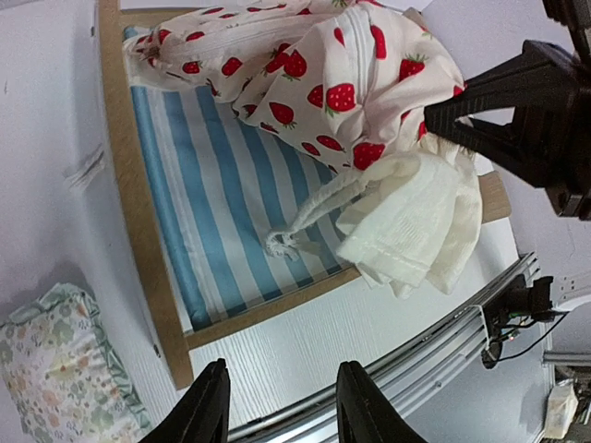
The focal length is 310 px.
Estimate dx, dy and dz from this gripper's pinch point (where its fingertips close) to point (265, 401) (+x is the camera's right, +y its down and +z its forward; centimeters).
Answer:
(-2.7, 18.3, 25.7)

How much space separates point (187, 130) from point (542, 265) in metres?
0.844

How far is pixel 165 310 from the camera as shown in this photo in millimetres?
119

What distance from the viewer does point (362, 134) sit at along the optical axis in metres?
0.135

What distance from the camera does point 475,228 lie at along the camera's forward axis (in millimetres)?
144

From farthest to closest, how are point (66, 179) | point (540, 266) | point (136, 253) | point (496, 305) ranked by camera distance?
point (540, 266), point (496, 305), point (66, 179), point (136, 253)

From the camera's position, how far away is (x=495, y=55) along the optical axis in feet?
1.974

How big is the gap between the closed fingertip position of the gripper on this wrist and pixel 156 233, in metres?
0.070

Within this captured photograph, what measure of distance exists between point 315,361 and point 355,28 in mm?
387

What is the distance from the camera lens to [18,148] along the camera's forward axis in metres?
0.296

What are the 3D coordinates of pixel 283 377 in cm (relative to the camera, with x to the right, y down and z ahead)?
(-0.5, 20.6, 36.7)

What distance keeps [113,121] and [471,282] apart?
63.7 cm

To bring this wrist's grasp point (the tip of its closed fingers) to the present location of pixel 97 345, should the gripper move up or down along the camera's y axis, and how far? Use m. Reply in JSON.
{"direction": "down", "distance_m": 0.079}

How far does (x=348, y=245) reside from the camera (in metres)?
0.113

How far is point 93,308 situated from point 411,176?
0.313m

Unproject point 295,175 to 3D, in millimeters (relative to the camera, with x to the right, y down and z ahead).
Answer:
(9, -46, 353)

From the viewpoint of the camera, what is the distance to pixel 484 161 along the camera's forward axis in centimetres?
64.9

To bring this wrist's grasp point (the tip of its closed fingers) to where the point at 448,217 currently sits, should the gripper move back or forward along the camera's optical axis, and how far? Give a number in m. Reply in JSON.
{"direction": "forward", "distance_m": 0.035}

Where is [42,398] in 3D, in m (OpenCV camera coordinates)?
(-0.241, 0.179, 0.206)

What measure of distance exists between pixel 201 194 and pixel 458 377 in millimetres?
536

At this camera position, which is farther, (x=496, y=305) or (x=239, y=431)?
(x=496, y=305)

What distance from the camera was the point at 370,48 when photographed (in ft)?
0.396

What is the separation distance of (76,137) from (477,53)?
2.930ft

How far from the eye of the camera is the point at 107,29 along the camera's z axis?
11.5 cm

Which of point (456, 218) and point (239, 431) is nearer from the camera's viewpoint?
point (456, 218)

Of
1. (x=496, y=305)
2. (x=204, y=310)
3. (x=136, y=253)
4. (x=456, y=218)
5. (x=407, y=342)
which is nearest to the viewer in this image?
(x=136, y=253)

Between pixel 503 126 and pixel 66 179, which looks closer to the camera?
pixel 503 126
